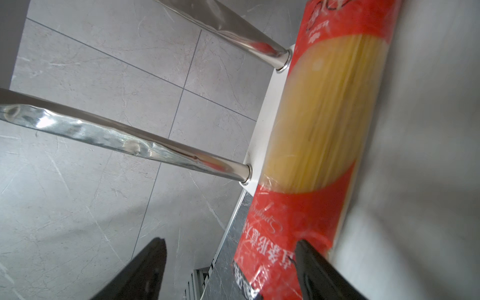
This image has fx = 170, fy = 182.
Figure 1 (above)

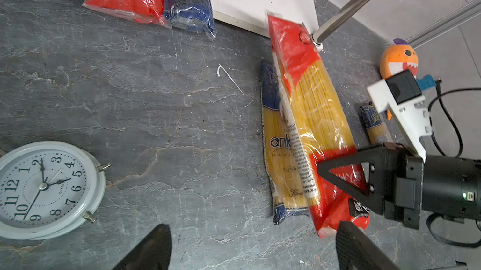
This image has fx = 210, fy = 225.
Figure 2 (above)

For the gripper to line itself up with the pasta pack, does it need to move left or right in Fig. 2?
right
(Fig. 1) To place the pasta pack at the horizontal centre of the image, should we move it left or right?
left
